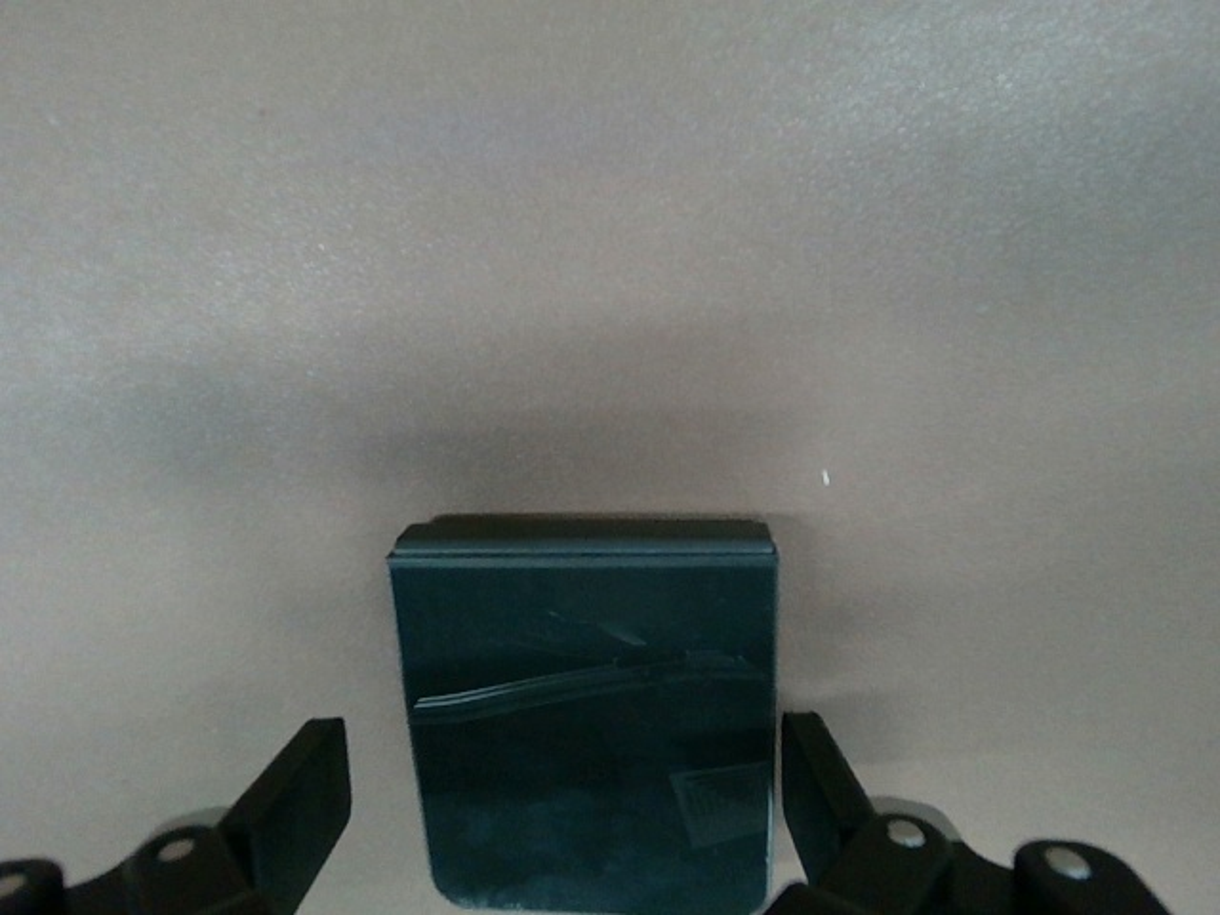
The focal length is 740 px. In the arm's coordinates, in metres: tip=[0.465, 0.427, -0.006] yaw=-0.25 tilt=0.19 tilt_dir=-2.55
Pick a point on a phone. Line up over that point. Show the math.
Phone: pixel (582, 708)
Where the gripper would land: (565, 729)
Offset right in the image ≈ 0.007 m
Offset up in the image ≈ 0.019 m
Image right, in the arm's axes = (cos(yaw), sin(yaw)) = (cos(-0.25), sin(-0.25)) = (0.969, -0.247)
Image up, in the arm's axes = (-sin(yaw), cos(yaw)) = (0.247, 0.969)
Move = offset right · image right + offset up · image up = 0.007 · (0.969, -0.247) + 0.019 · (0.247, 0.969) = (0.011, 0.017) m
Target = tip + move = (0.465, 0.427) + (0.011, 0.017) = (0.476, 0.444) m
Length of the move = √(0.011² + 0.017²) = 0.02025 m
Lined up before moving (within 0.02 m)? 0.02025 ≥ 0.02, so no
